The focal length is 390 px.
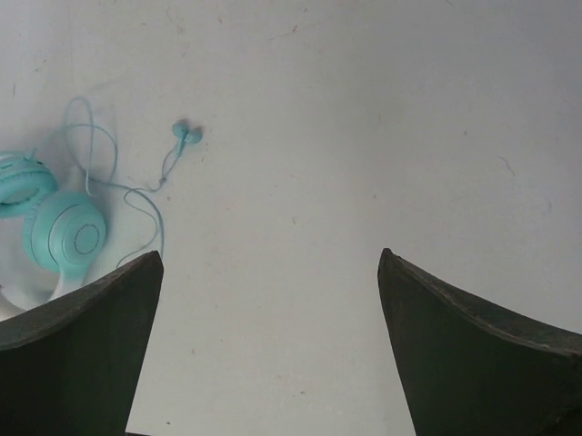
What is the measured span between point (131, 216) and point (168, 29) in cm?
21.5

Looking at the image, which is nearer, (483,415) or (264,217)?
(483,415)

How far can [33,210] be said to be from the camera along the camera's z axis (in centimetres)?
38.5

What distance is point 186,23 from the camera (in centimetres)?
42.5

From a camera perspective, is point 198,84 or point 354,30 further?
point 198,84

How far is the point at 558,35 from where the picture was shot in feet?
0.992

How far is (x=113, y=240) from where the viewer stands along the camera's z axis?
439 mm

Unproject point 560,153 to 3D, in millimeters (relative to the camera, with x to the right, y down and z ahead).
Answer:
(198, -47, 296)

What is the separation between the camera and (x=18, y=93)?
520mm

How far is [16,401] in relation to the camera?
6.2 centimetres

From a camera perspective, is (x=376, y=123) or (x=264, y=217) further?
(x=264, y=217)

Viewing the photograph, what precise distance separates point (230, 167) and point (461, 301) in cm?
31.8

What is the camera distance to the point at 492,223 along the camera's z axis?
0.307 meters

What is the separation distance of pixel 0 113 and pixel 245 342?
482 mm

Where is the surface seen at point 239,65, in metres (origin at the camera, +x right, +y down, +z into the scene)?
(-0.053, -0.155, 0.396)

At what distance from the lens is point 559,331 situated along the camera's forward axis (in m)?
0.080

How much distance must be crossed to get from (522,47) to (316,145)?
17.8cm
